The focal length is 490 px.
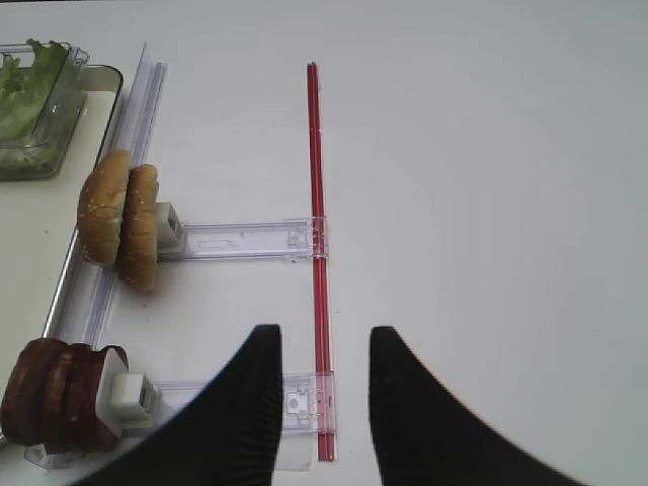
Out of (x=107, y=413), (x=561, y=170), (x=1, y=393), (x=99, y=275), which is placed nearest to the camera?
(x=107, y=413)

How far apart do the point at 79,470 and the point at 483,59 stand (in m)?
0.523

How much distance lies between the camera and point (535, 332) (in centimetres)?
35.8

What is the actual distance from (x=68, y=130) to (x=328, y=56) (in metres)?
0.275

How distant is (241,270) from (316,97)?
21.4cm

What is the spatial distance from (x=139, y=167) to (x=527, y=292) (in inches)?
11.79

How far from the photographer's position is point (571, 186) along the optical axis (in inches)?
17.31

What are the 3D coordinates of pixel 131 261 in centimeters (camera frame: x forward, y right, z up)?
(33.1, -13.0, -2.3)

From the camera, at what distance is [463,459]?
6.7 cm

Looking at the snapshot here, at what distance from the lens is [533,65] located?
21.29 inches

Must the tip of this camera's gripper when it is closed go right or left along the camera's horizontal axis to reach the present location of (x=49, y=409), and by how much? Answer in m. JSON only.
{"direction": "left", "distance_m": 0.150}

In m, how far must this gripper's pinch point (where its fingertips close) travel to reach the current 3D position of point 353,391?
0.228

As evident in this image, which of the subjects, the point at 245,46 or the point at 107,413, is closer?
the point at 107,413

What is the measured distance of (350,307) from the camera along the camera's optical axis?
0.369 meters

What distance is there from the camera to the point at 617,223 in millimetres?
416

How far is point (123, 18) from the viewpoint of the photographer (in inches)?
23.13

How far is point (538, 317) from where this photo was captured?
36.5cm

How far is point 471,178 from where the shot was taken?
444mm

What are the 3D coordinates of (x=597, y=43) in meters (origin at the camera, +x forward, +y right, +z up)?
(0.565, 0.307, 0.210)

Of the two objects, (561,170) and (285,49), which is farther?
(285,49)

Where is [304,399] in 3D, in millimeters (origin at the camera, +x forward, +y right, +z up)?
(329, -15, -114)

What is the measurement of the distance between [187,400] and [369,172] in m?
0.241

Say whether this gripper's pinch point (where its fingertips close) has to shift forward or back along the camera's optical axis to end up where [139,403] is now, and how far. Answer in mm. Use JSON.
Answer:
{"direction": "forward", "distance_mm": 168}

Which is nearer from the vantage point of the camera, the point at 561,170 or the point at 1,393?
the point at 1,393

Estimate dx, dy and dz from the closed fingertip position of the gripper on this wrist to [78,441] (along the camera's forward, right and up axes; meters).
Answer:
(0.154, -0.136, -0.085)

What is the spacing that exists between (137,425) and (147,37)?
432 millimetres

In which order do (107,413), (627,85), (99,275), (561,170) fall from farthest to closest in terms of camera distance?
(627,85)
(561,170)
(99,275)
(107,413)
